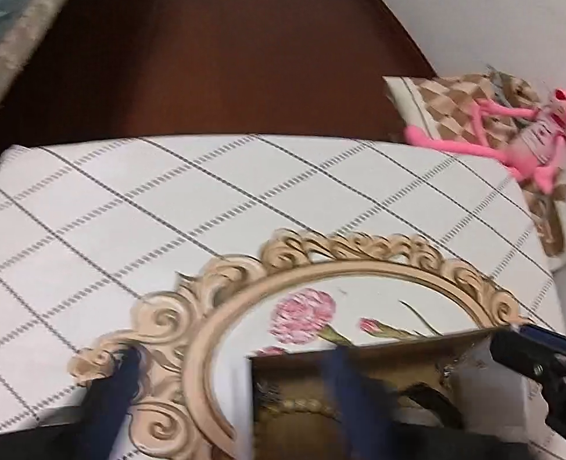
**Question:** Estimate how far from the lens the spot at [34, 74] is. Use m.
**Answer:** 0.915 m or so.

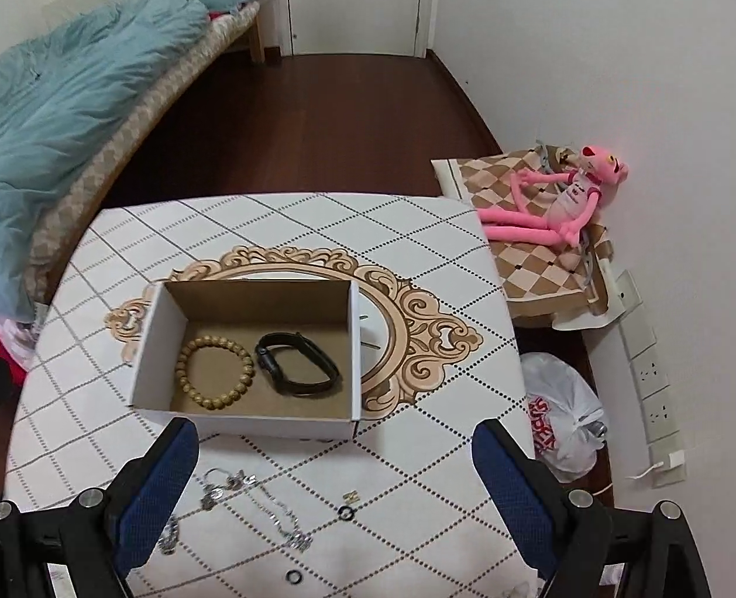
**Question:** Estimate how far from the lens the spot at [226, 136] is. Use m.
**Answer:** 1.328 m or so.

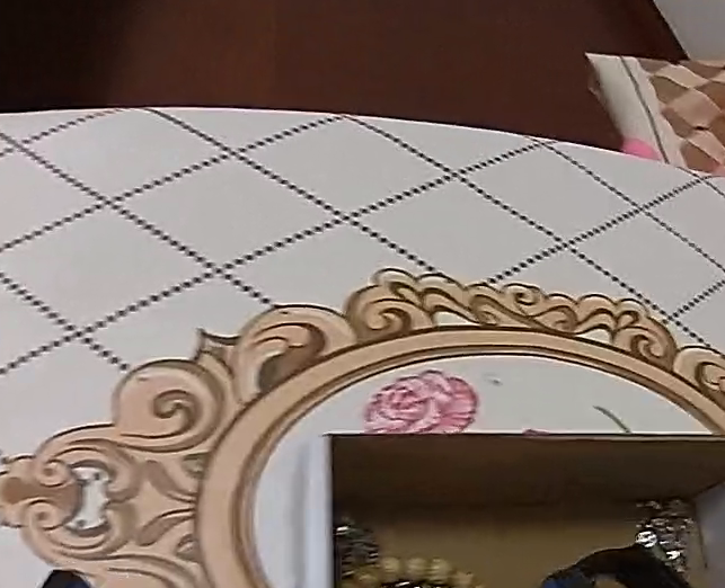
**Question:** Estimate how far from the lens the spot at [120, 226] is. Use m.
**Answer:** 0.287 m or so.

